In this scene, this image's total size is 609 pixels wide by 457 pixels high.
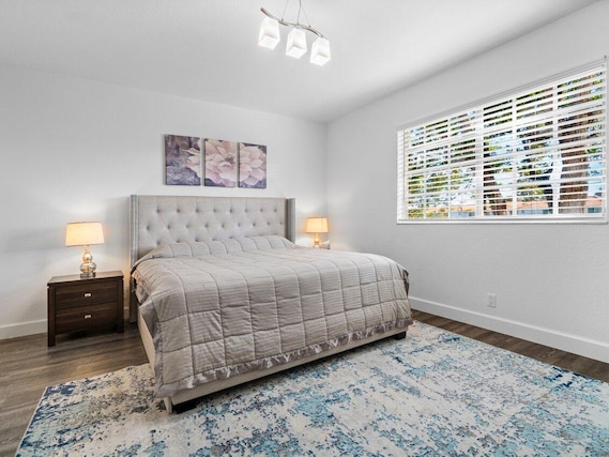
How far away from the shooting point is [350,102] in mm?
3927

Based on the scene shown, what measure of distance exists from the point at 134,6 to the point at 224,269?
1867mm

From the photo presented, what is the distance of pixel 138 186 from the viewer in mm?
3336

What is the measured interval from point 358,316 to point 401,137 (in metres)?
2.28

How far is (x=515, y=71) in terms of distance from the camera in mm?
2648

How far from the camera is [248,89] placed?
342cm

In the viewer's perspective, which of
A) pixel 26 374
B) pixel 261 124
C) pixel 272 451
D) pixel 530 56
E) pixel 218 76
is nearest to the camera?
pixel 272 451

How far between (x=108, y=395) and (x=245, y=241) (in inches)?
81.2

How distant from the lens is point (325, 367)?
215 cm

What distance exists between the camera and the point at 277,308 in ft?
6.45

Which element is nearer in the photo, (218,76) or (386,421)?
(386,421)

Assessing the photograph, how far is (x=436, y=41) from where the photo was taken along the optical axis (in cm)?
258

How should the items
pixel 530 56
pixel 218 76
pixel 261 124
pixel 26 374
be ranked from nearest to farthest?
pixel 26 374, pixel 530 56, pixel 218 76, pixel 261 124

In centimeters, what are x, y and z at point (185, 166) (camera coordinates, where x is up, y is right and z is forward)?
(72, -138, 357)

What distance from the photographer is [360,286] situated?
2.38m

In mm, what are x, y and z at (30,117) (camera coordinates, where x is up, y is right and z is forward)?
(1040, -2561, 2821)

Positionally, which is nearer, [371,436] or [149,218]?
[371,436]

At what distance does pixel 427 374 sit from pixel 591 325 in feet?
4.19

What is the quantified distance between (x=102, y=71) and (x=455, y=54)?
10.7 ft

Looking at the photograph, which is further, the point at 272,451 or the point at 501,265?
the point at 501,265

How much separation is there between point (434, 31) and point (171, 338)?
281 centimetres

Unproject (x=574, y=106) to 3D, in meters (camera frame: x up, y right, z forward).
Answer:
(0.90, 1.98, 2.38)

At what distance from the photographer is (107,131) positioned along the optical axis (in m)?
3.16
